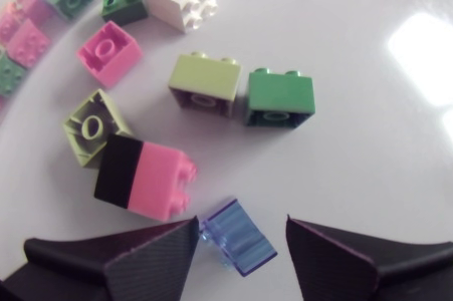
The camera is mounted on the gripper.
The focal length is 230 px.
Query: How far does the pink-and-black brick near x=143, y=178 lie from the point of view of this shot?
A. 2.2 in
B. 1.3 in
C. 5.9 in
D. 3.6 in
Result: D
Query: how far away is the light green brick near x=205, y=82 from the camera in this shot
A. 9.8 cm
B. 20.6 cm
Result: A
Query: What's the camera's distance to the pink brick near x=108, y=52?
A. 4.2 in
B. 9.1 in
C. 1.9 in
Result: A
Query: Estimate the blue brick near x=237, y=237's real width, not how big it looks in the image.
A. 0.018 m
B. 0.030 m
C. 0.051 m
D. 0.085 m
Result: A
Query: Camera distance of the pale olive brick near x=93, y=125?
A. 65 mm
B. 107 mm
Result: B
